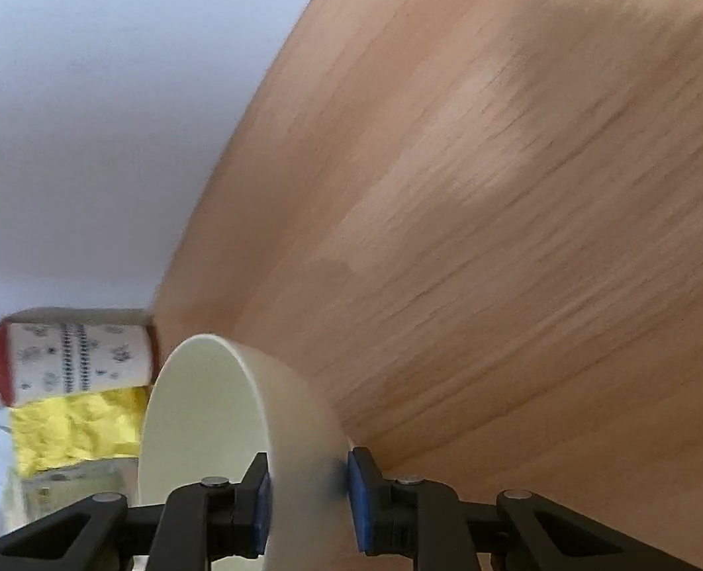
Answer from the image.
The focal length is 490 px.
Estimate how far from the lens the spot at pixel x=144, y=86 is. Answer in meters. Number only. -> 0.268
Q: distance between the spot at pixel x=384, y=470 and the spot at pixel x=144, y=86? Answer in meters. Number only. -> 0.256
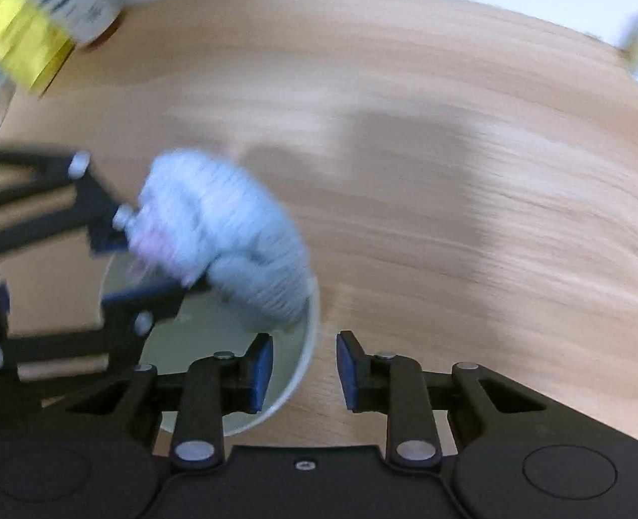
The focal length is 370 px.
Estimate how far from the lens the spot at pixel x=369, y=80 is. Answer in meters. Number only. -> 0.250
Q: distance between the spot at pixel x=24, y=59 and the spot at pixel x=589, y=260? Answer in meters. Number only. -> 0.597
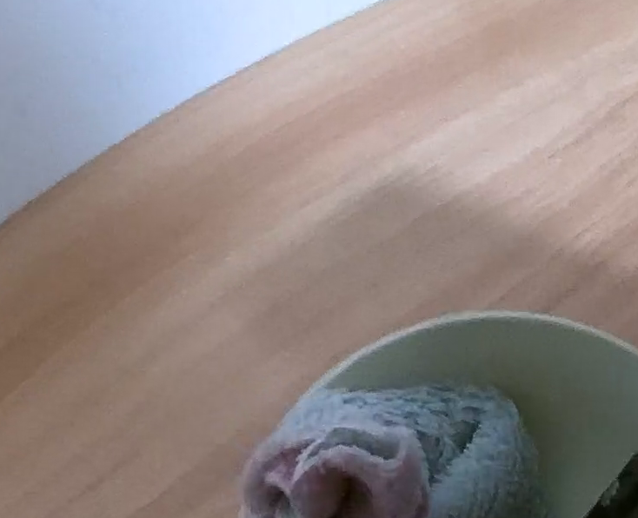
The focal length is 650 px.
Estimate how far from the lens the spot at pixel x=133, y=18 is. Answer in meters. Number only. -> 0.485
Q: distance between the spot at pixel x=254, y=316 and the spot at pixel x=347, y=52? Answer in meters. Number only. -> 0.283
